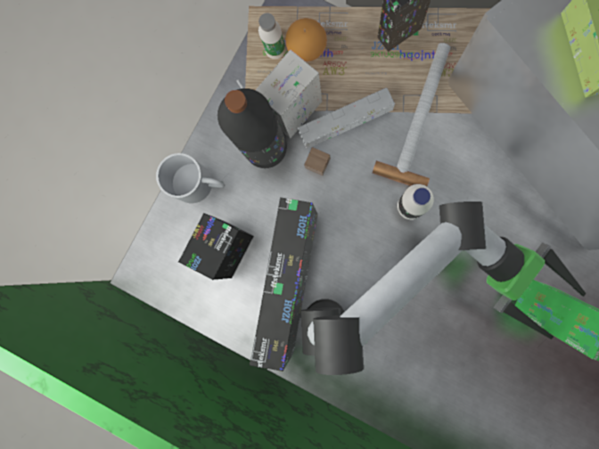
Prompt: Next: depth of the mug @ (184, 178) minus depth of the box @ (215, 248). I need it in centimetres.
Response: 18.0 centimeters

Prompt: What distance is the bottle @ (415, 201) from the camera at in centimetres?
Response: 92.8 centimeters

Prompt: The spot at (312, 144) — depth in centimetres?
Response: 108.4 centimeters

